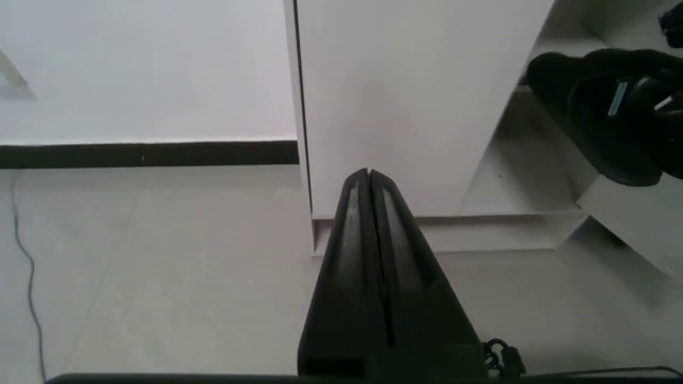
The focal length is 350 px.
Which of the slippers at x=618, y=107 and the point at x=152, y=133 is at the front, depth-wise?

slippers at x=618, y=107

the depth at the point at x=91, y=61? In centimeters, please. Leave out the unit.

63.8

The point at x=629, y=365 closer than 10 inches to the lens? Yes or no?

No

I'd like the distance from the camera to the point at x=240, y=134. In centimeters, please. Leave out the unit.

77.6

